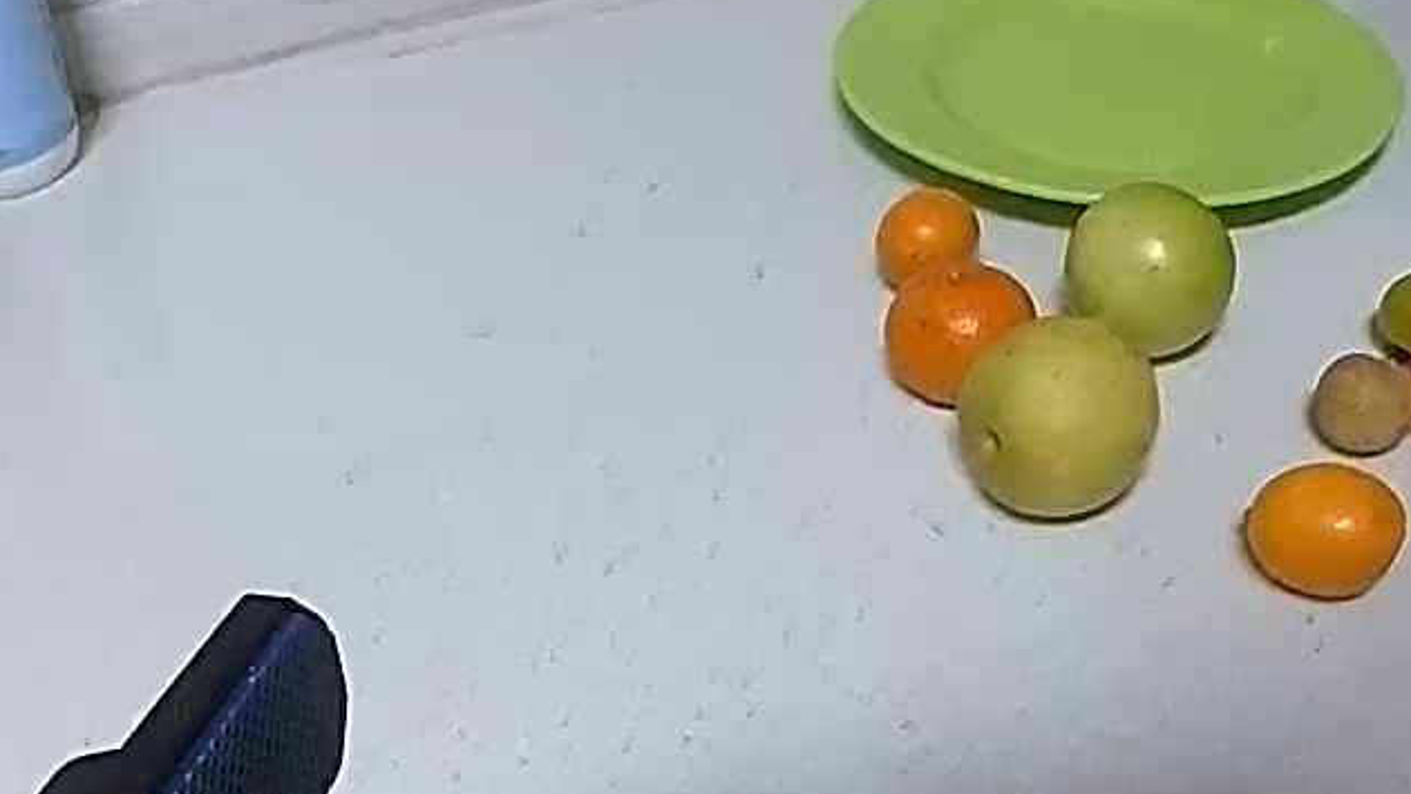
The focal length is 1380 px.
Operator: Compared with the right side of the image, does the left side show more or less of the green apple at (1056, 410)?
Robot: less
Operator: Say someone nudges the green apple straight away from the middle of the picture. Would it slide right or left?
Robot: right
